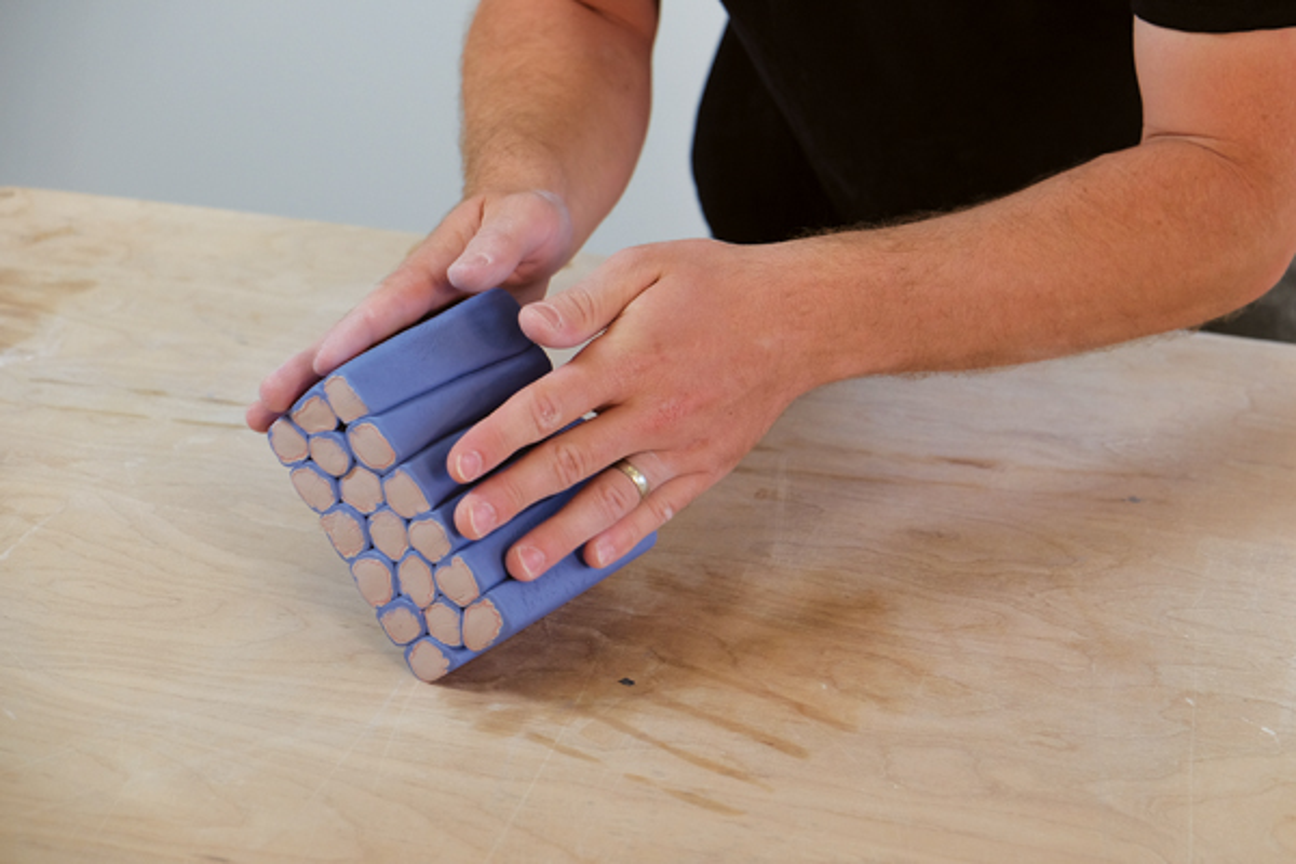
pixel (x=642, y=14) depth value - 108 centimeters
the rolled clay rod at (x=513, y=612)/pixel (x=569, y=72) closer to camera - The rolled clay rod at (x=513, y=612)
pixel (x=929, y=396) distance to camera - 97 centimeters
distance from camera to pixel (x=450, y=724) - 74 centimeters
